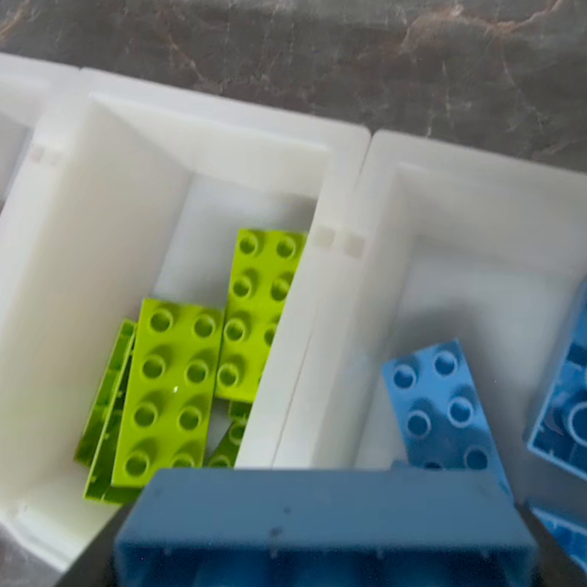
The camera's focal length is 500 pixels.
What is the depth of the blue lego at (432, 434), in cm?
17.6
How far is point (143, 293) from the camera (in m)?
0.24
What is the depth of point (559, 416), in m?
0.17
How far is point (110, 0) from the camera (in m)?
0.31
